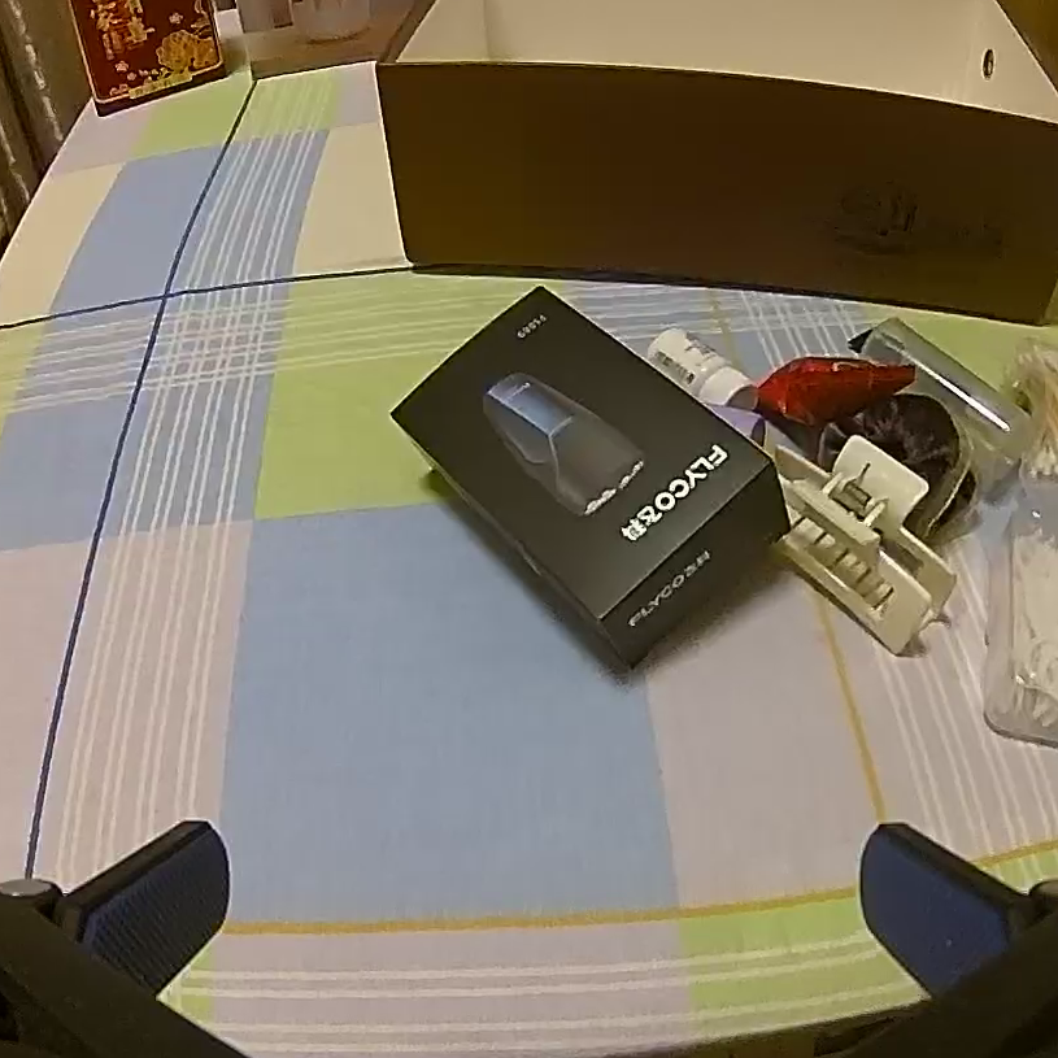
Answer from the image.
In a 1x2 grid whose cells are indexed by increasing x, which cell contains the brown cardboard box at pixel (784, 113), column 1 or column 0? -> column 1
If a robot planned a grasp for the black shaver box at pixel (632, 499) assuming it was the size of the brown cardboard box at pixel (784, 113), would it overestimate or underestimate the object's width? -> overestimate
